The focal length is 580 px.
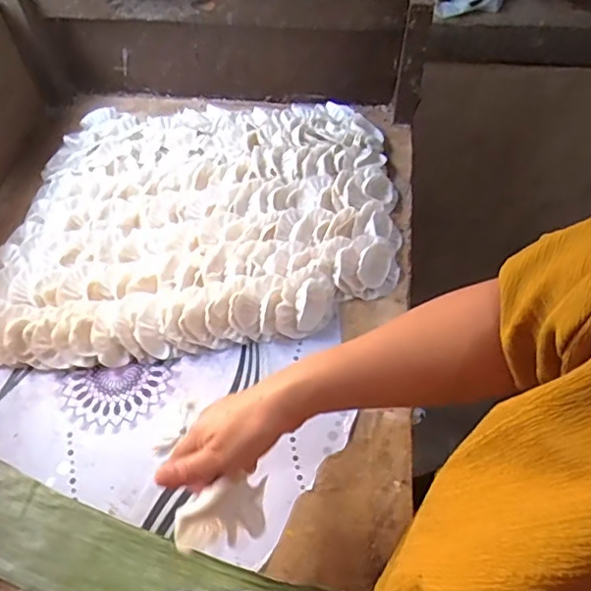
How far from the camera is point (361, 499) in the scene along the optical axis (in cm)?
55.2

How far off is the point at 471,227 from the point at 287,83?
59.6cm

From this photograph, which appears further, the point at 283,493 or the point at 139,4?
the point at 139,4

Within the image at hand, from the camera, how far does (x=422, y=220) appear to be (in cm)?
124.5

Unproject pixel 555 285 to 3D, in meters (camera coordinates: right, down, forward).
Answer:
(0.148, -0.006, 0.330)

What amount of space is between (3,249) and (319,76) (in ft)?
1.541

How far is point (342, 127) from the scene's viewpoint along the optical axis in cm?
76.6

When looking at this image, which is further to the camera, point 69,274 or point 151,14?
point 151,14

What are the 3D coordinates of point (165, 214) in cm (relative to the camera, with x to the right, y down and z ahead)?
(-15.8, -9.9, 70.1)

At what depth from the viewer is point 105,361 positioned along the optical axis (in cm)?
62.0

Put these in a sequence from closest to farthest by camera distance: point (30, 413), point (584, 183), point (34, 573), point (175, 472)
point (175, 472) < point (34, 573) < point (30, 413) < point (584, 183)

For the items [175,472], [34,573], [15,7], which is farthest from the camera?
[15,7]

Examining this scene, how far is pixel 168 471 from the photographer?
16.64 inches

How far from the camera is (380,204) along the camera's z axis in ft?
2.296

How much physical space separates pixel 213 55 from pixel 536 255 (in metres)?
0.576

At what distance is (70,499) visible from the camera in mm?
556

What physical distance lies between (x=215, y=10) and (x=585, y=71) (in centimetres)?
52.0

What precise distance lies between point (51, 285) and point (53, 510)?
23.4cm

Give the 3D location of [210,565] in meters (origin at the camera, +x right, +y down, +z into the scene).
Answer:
(-0.075, 0.238, 0.522)

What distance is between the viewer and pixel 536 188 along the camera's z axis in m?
1.119

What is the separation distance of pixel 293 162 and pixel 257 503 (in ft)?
1.364

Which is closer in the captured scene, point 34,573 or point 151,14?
point 34,573

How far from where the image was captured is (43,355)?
61.4 cm
